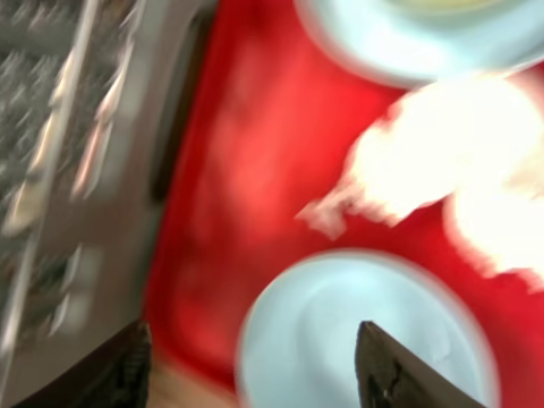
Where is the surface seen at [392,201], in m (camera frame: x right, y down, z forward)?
(0.067, -0.002, 0.207)

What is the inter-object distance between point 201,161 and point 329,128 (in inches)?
3.83

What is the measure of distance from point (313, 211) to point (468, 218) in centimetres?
8.8

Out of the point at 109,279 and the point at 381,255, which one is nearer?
the point at 381,255

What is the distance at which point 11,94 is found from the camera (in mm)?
353

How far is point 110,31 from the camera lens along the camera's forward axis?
0.21 metres

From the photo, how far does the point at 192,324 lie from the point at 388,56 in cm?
22.5

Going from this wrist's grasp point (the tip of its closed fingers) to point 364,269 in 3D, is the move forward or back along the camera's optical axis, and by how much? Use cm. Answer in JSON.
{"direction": "forward", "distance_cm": 12.2}

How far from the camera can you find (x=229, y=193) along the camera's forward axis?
0.869 ft

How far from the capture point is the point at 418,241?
8.57 inches

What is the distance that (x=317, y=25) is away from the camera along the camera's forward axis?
0.25 meters

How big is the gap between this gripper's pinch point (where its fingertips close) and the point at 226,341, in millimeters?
175

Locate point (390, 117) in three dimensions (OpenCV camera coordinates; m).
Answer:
(0.068, -0.050, 0.214)

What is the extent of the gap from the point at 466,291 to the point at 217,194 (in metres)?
0.17

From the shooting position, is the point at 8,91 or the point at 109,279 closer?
the point at 109,279

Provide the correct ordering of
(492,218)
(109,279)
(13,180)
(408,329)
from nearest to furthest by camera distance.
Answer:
(492,218) < (408,329) < (109,279) < (13,180)

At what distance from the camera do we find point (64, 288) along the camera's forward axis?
0.731 ft

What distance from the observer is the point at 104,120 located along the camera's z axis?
222mm

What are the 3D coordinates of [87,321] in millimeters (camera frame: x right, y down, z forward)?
(-127, 81, 246)

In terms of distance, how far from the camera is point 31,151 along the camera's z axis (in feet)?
1.10

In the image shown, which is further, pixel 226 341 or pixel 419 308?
pixel 226 341

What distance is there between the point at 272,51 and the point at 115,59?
108mm

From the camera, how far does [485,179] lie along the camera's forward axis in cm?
18.6

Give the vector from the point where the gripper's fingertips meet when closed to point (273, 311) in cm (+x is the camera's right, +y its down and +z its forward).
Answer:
(0.6, 3.0, 12.7)

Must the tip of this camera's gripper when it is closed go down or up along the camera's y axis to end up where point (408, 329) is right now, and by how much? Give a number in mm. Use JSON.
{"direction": "down", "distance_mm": 36}

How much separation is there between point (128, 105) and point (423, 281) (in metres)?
0.21

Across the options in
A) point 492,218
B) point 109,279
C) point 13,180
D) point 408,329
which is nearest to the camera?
point 492,218
